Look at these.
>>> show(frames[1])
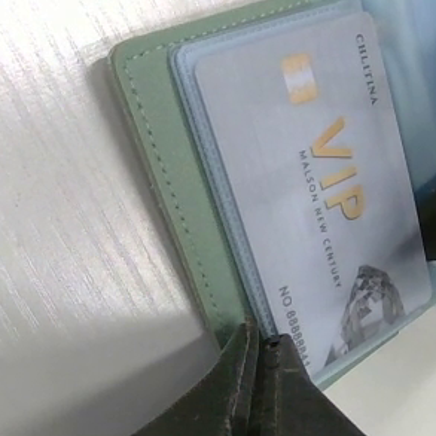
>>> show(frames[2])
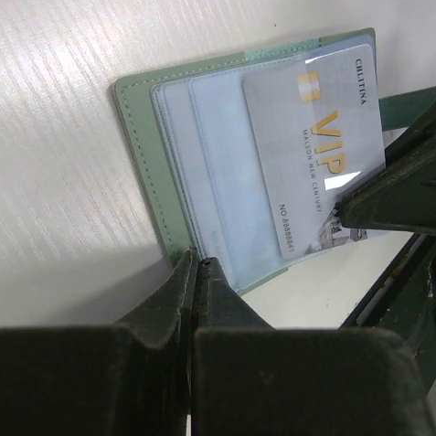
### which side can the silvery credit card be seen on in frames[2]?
right

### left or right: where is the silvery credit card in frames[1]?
right

